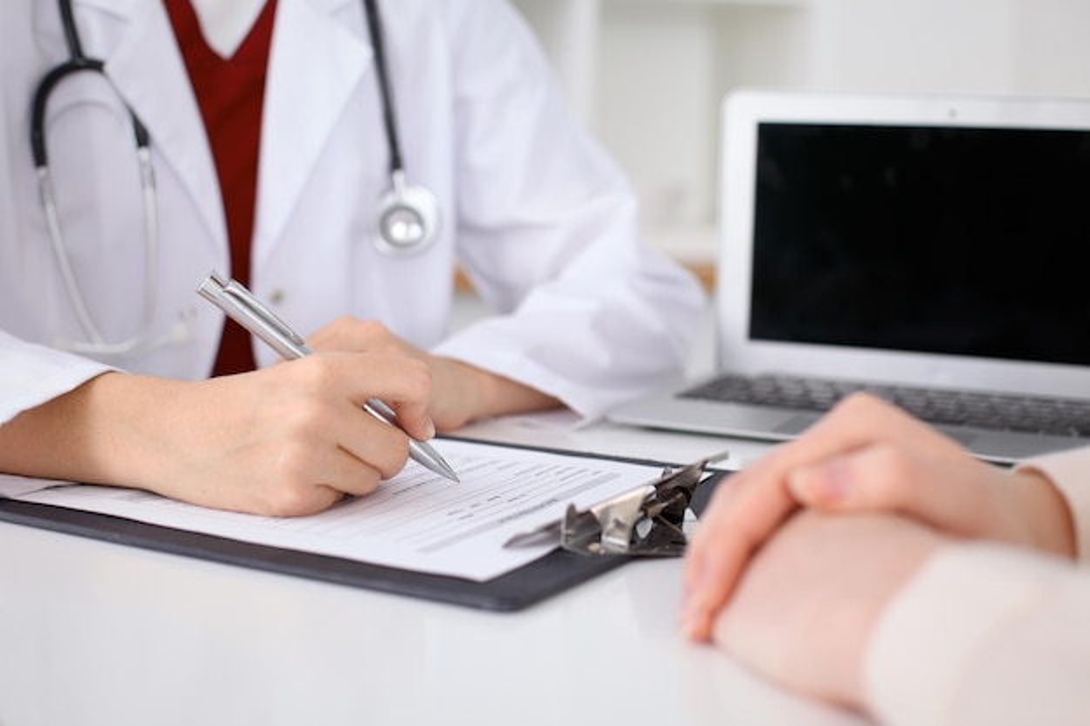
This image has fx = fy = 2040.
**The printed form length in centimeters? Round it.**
About 27cm, I think.

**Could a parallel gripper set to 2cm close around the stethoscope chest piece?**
No

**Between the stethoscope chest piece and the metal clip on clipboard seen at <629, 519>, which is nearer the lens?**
The metal clip on clipboard, it seems.

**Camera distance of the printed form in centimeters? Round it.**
Maybe 85cm.

